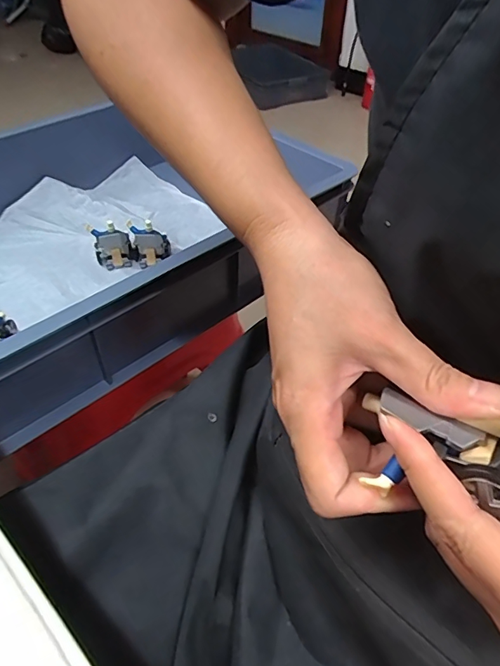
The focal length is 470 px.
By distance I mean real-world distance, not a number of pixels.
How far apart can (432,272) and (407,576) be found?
0.13 metres

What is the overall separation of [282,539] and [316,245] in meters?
0.16

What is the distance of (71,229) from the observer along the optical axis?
0.68m

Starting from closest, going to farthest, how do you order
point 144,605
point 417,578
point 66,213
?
point 417,578, point 144,605, point 66,213

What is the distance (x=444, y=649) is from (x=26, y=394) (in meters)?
0.39

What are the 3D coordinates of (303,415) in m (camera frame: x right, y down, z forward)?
(0.020, 0.030, 0.174)

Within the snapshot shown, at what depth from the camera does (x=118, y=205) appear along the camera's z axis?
70.3cm

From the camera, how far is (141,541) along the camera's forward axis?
0.26 m

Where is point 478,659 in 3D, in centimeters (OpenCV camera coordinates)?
(8.8, 12.6, 18.0)

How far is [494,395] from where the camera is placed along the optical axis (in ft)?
0.53

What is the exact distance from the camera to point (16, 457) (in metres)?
0.43

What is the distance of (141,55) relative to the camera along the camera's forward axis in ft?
0.73

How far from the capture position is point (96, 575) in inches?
9.60

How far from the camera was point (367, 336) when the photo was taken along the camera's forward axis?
171 mm

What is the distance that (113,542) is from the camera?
251 millimetres

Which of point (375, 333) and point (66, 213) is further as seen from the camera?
point (66, 213)

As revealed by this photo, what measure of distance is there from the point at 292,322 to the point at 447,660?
0.15 metres

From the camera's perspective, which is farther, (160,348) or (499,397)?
(160,348)

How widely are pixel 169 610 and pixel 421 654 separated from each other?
128mm

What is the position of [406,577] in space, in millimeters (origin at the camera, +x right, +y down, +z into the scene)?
(65, 101, 194)

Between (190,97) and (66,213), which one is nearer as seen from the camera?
(190,97)

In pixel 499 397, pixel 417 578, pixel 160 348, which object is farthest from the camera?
pixel 160 348
